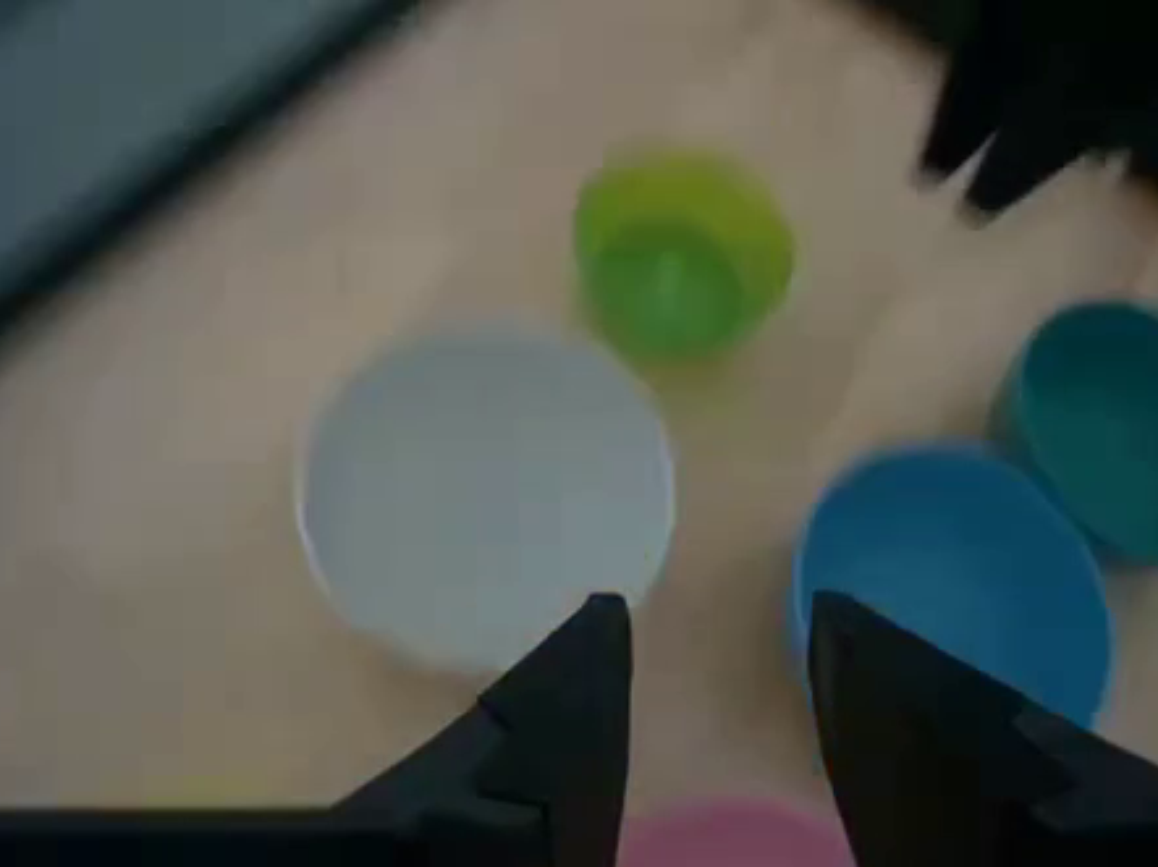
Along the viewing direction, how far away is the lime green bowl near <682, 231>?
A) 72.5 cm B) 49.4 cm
B) 49.4 cm
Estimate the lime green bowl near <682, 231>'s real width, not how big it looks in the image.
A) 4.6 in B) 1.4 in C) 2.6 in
A) 4.6 in
